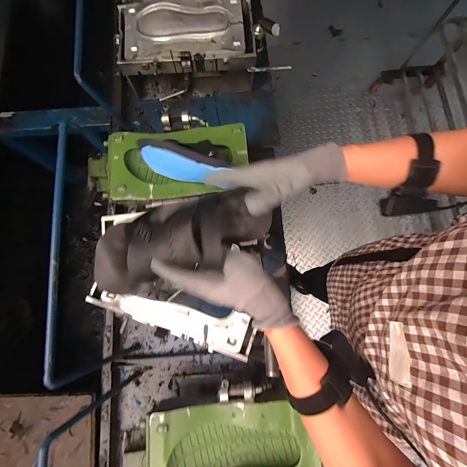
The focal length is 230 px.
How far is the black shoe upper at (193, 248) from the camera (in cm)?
33.0
